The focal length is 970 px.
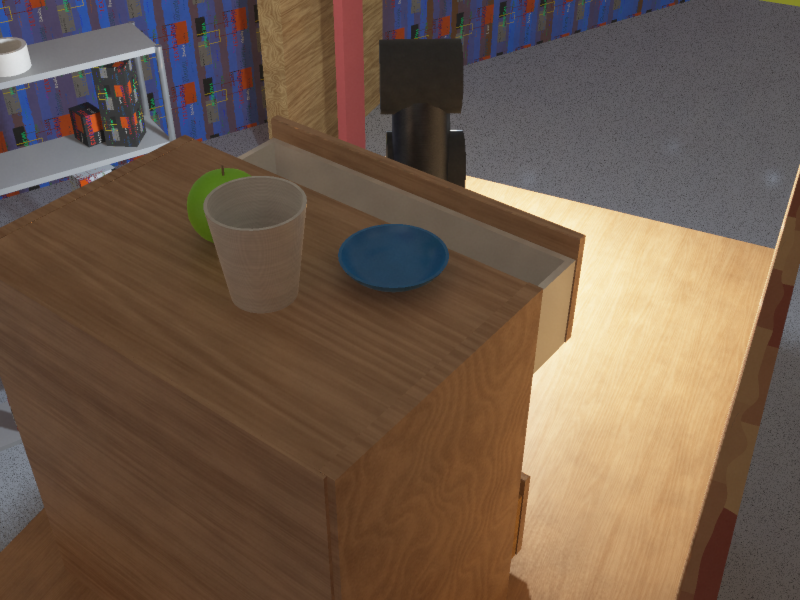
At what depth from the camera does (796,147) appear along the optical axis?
3.74m

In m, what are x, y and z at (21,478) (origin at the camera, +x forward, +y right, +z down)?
(2.403, -0.939, 0.443)

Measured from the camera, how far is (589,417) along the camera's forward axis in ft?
4.75

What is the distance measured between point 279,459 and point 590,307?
101.8cm

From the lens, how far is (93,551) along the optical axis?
44.28 inches

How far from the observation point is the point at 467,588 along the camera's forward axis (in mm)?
1046

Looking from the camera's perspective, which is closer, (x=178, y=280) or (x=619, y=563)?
(x=178, y=280)

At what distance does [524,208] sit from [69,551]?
42.73 inches

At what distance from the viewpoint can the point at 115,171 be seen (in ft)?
3.46

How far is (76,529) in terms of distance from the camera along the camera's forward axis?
1.12 meters

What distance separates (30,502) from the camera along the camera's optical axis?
92.23 inches

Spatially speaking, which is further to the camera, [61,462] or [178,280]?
[61,462]

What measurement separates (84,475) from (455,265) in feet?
1.48

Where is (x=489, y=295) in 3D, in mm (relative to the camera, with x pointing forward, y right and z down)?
(883, 82, -4)

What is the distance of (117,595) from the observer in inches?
45.30

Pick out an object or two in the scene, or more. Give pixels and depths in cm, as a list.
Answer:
- cup (258,251): 80.8 cm

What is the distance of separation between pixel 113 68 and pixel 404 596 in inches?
62.89
